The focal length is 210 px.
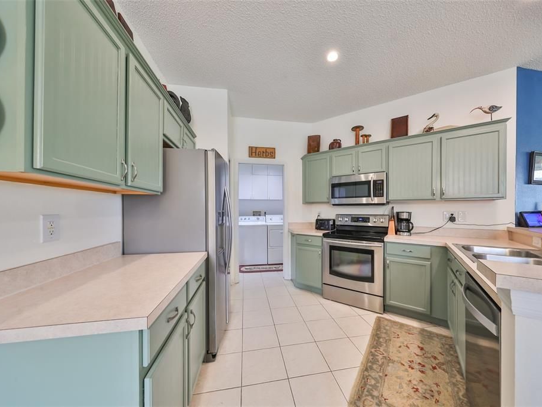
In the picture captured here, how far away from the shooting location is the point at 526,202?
6.54ft

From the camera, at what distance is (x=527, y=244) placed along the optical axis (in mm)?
1666

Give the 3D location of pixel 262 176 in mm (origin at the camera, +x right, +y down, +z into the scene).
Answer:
(-159, -601, 4611)

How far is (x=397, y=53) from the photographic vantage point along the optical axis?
6.25 ft

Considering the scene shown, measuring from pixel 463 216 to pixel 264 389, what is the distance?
2.68 meters

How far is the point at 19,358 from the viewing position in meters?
0.66

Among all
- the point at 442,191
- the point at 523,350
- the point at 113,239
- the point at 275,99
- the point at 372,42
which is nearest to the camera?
the point at 523,350

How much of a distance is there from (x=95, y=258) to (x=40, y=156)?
2.88ft

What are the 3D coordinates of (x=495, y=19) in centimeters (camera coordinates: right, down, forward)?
(177, -144, 151)

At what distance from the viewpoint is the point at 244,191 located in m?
4.59

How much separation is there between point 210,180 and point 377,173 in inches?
84.1

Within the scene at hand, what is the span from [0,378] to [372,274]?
264 cm

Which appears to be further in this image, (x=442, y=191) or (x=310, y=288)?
(x=310, y=288)

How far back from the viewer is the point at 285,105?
3007 millimetres

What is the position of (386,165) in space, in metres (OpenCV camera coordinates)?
(1.52, -0.50, 2.59)

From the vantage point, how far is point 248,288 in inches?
124

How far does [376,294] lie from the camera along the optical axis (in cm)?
232

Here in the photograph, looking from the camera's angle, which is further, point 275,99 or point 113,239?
point 275,99

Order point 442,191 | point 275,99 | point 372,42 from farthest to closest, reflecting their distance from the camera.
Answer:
point 275,99, point 442,191, point 372,42

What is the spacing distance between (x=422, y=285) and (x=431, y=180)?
1.18m

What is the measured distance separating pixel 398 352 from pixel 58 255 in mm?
2433

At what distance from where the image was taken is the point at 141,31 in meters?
1.82

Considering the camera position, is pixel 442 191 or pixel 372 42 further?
pixel 442 191
